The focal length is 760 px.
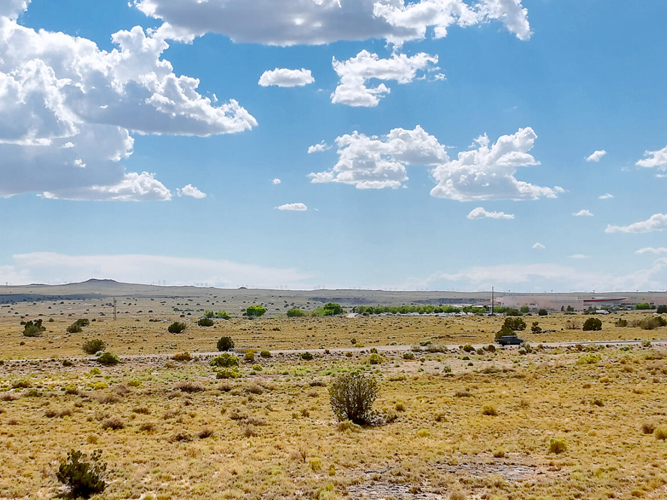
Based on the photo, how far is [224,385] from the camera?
3757 centimetres

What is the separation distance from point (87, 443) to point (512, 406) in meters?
17.4

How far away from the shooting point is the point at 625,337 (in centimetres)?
6933

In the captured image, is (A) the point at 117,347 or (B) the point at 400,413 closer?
(B) the point at 400,413

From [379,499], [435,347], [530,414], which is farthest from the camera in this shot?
[435,347]

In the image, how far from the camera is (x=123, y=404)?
105ft

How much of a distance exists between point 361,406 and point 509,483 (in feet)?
35.0

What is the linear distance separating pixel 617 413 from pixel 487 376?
12.2 meters

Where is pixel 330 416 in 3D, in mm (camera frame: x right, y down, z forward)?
(-243, 6643, 29695)

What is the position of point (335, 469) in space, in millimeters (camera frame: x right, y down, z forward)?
(-3, 5903, 19975)

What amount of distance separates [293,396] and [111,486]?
677 inches

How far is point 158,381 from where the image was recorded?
129 ft

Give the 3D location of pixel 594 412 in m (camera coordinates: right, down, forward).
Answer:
(9.99, 6.47, 30.62)

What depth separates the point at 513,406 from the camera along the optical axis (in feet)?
105

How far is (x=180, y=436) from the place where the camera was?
2489 cm

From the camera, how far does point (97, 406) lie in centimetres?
3114

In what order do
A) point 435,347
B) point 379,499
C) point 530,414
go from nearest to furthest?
point 379,499, point 530,414, point 435,347

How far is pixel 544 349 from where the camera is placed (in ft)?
190

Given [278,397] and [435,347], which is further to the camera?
[435,347]

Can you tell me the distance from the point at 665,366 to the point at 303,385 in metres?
21.5

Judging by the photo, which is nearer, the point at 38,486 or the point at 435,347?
the point at 38,486

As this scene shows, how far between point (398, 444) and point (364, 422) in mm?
4637

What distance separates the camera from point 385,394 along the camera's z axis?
118ft
